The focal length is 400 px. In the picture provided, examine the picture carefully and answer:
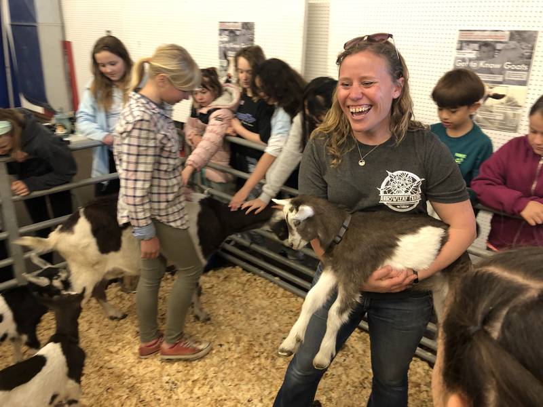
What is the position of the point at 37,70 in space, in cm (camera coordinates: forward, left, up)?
(743, 435, 247)

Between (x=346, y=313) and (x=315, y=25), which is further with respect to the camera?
(x=315, y=25)

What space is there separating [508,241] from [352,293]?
1089mm

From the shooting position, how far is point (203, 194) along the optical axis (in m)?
3.13

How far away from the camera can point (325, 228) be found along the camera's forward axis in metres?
1.60

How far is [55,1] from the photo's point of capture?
714 cm

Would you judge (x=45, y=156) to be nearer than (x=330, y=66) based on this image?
Yes

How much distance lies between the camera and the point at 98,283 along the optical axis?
2.71 metres

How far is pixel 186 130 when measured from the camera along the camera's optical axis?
3.35 metres

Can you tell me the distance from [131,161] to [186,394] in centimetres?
147

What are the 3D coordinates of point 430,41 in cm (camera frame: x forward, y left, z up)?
(306, -122, 124)

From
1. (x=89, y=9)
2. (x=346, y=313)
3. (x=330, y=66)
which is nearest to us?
(x=346, y=313)

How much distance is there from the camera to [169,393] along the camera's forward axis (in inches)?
95.7

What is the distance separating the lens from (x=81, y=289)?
255 cm

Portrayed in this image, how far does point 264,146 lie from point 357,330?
5.02 feet

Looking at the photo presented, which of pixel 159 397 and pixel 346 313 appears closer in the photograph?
pixel 346 313

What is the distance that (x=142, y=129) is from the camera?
1876mm

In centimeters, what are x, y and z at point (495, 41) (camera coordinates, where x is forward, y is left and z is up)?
(277, -155, 113)

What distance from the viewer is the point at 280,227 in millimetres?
2373

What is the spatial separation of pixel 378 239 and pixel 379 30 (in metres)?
2.42

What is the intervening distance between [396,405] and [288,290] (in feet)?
5.93

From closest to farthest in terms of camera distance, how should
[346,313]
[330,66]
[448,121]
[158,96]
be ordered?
1. [346,313]
2. [158,96]
3. [448,121]
4. [330,66]

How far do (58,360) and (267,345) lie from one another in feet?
4.38
